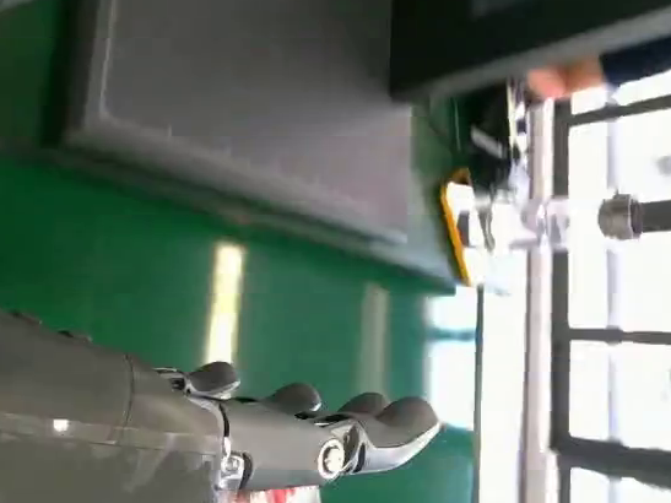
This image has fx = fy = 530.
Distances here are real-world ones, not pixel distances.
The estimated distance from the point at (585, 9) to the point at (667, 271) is 345.2 cm.
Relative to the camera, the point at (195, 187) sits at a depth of 40.5 cm.
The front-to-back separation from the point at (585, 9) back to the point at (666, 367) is 267.7 cm.
